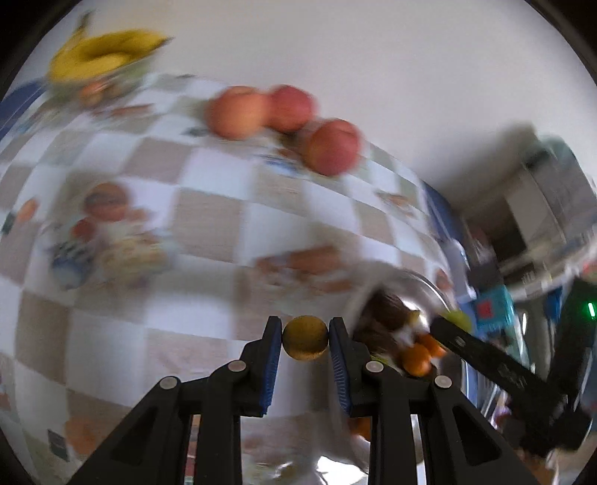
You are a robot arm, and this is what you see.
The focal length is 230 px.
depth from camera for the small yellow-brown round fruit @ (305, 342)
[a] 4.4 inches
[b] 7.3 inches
a
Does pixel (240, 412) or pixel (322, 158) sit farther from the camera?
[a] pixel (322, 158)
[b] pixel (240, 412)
a
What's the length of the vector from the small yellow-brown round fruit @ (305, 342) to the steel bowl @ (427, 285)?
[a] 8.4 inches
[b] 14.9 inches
a
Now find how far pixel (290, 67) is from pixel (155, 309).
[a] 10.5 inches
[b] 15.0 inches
b
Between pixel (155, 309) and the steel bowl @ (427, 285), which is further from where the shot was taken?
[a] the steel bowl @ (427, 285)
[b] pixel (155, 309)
a
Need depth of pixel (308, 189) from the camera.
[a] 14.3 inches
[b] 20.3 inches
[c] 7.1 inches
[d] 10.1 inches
d
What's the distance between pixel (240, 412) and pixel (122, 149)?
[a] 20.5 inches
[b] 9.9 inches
b
